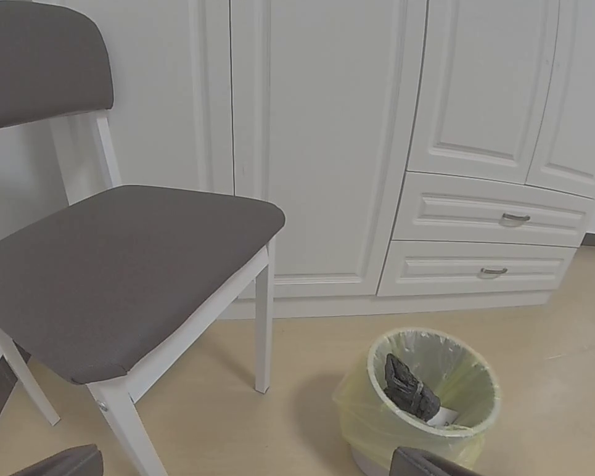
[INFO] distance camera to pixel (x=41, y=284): 11 inches
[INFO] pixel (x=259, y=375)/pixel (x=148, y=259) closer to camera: pixel (x=148, y=259)
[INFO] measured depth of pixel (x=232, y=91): 24 inches
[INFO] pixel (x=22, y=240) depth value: 14 inches
